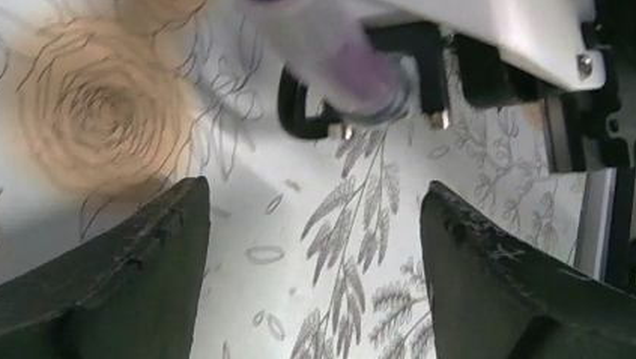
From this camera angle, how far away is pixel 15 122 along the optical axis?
0.130 metres

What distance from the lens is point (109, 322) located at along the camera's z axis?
0.084 metres

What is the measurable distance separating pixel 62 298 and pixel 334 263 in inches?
4.68

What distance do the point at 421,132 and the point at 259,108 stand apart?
77 mm

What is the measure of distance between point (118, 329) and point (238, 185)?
0.277 ft

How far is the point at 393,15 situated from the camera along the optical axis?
0.108m

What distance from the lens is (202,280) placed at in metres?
0.147

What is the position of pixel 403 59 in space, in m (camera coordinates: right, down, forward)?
(0.015, -0.021, 0.110)

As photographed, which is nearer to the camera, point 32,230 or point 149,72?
point 32,230

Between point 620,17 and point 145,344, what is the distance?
0.395 ft

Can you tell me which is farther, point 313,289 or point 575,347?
point 313,289

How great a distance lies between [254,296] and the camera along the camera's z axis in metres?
0.172

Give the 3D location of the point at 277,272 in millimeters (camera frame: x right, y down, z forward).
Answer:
(-11, 25, 179)

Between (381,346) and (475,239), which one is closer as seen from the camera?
(475,239)

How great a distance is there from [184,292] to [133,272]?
3.5 centimetres

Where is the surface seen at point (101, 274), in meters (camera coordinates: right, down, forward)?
(-0.030, 0.013, 0.091)

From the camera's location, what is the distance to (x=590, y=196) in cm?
33.8

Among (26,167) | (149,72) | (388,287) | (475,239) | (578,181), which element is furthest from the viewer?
(578,181)

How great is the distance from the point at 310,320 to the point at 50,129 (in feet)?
0.294

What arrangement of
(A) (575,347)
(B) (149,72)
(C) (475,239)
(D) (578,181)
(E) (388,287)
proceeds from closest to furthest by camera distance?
(A) (575,347) → (C) (475,239) → (B) (149,72) → (E) (388,287) → (D) (578,181)

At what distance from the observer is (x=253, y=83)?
6.93 inches

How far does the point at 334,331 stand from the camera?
0.632 ft

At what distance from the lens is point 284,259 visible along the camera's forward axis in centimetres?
18.1
